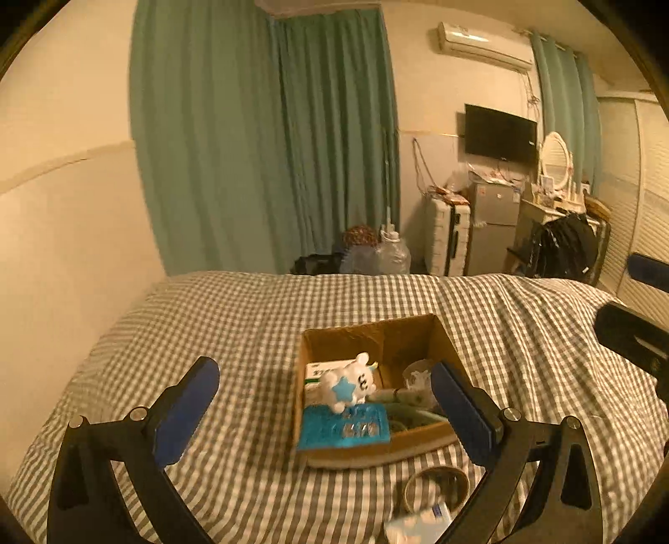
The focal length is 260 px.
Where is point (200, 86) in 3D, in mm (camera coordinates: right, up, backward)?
(-556, 903, -795)

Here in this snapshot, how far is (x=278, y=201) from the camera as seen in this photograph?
1.801m

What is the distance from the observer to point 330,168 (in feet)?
6.676

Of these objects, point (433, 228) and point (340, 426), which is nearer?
point (340, 426)

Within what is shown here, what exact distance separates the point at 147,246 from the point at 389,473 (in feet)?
2.732

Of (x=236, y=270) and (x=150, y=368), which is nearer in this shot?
(x=150, y=368)

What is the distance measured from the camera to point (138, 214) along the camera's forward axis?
60.6 cm

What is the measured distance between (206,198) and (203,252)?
241 mm

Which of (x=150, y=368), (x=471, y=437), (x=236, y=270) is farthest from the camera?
(x=236, y=270)

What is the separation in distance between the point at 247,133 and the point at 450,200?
4.472ft

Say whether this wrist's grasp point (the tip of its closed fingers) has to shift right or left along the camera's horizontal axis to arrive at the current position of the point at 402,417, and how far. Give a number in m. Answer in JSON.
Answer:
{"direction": "right", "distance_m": 0.101}

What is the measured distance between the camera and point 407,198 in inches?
76.90

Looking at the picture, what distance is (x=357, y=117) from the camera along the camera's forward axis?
179.2 centimetres

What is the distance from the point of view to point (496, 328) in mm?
419

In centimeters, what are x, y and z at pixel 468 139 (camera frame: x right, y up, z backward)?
(112.7, 114.0, -152.6)

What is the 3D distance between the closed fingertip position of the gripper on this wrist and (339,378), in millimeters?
145

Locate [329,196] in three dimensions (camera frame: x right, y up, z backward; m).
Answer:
(0.045, 0.787, -2.140)

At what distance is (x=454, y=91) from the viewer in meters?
1.398

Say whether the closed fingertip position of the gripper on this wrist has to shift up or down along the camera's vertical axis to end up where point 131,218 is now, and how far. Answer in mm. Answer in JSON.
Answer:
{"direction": "up", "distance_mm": 235}

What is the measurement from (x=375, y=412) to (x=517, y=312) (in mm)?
401

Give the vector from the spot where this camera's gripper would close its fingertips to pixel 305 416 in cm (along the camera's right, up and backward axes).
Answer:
(-2.1, -11.0, -13.0)

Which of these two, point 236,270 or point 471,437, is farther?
point 236,270

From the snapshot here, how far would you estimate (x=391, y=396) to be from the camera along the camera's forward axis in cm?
31.5

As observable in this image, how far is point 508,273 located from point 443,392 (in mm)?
1703

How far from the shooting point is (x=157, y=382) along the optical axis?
386 millimetres

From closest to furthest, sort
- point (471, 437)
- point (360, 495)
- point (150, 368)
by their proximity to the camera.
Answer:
point (471, 437)
point (360, 495)
point (150, 368)

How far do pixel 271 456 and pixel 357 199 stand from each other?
6.999 feet
